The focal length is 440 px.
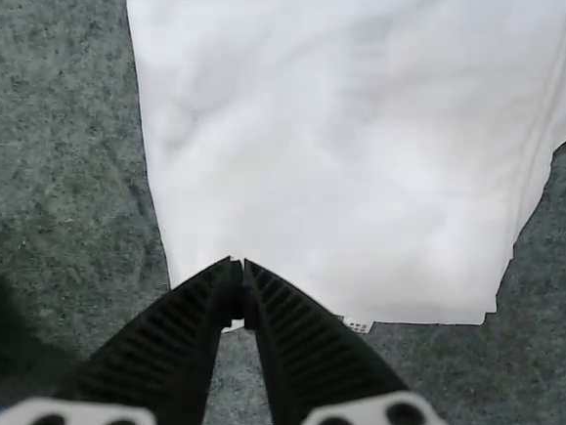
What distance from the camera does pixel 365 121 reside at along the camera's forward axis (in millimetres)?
193

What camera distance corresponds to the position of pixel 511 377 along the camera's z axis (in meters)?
0.245

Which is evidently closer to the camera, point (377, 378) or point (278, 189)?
point (377, 378)

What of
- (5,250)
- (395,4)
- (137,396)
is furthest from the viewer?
(5,250)

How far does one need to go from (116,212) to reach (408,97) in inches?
5.66

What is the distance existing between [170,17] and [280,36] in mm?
46

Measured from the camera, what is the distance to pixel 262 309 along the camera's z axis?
0.111 m

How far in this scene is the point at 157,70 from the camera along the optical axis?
19.1 centimetres

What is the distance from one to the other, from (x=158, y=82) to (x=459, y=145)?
13.3 centimetres

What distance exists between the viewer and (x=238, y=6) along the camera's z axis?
0.181 meters

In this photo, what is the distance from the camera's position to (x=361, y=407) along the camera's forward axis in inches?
3.08

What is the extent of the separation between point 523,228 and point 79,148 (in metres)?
0.213

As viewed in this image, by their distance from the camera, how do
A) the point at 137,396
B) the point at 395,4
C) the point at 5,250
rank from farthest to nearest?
the point at 5,250
the point at 395,4
the point at 137,396

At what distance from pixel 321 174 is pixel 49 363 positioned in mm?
182

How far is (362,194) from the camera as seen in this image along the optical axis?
0.203 m

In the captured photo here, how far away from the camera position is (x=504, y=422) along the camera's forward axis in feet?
0.834

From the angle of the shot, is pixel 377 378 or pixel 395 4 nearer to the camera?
pixel 377 378

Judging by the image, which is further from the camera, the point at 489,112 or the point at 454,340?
the point at 454,340

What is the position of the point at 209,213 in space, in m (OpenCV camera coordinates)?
(-0.035, 0.000, 0.209)

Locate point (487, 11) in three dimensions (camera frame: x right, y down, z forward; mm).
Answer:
(79, -78, 174)

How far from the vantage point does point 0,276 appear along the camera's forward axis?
22.6 cm

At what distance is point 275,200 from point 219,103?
0.165 feet

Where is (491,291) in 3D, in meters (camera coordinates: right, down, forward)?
(0.095, 0.036, 0.207)
